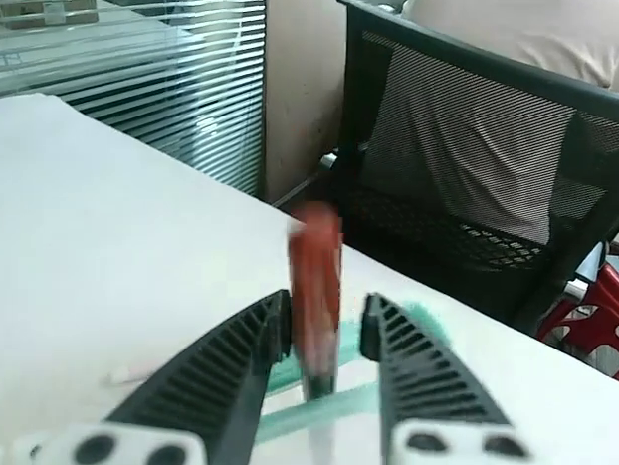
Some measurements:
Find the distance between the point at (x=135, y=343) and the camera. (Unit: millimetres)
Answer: 386
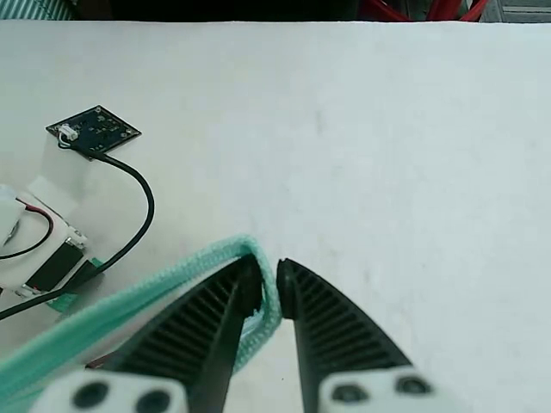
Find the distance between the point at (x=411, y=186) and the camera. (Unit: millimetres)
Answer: 332
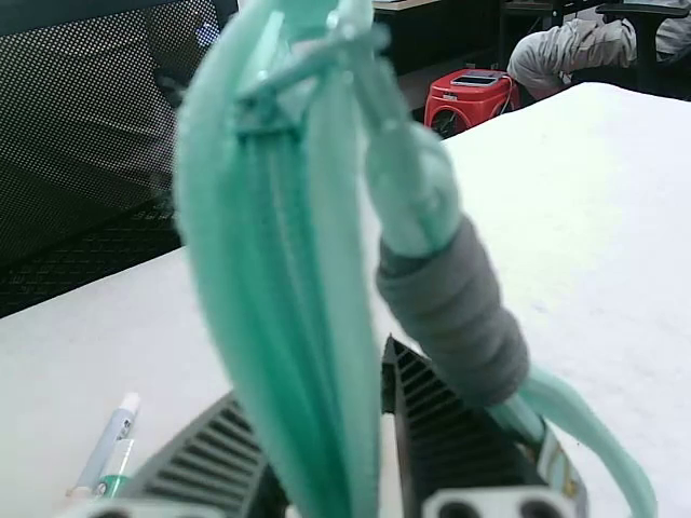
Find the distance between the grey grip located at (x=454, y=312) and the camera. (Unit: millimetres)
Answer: 83
